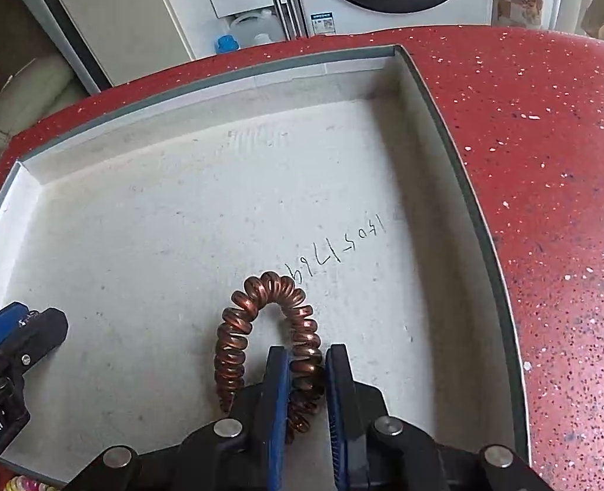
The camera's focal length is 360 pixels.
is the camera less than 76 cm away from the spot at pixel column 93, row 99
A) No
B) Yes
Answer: B
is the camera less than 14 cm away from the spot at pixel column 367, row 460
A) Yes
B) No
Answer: A
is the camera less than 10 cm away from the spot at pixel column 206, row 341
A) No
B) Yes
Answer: A
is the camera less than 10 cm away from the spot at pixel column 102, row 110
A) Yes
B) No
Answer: B
